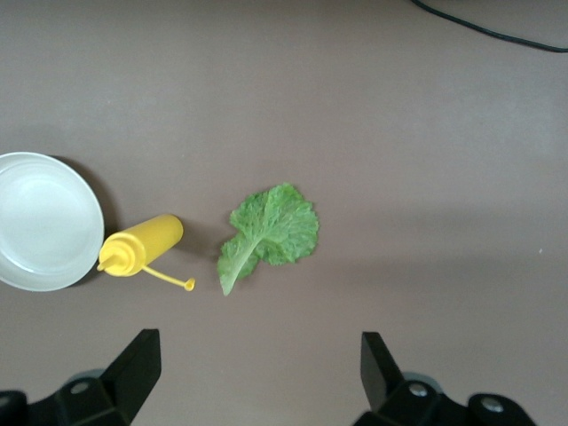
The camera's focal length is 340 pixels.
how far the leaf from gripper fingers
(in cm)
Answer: about 31.8cm
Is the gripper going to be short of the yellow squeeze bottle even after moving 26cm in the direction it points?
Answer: no
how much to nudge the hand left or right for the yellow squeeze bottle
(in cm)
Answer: 15.1cm to the left
